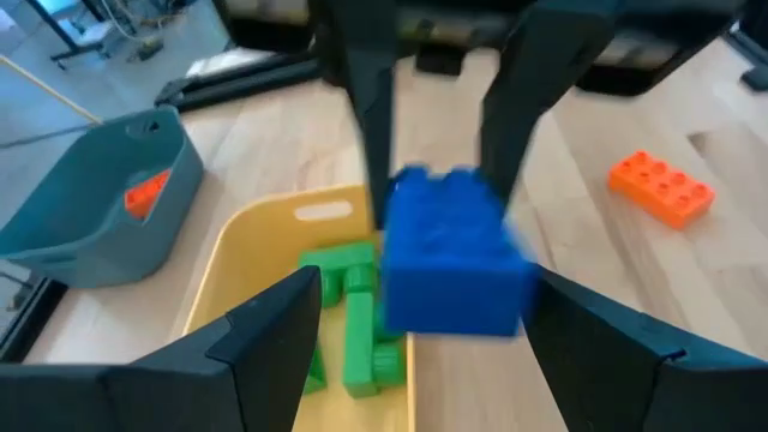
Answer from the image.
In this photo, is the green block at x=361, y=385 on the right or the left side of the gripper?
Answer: left
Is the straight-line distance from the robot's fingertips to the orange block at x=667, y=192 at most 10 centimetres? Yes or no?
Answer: no
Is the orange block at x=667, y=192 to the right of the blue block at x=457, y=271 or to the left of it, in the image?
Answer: right
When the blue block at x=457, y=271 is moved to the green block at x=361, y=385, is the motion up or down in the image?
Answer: down
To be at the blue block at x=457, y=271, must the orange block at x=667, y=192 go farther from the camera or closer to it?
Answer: closer
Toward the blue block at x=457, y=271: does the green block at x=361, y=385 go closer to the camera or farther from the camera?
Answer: closer
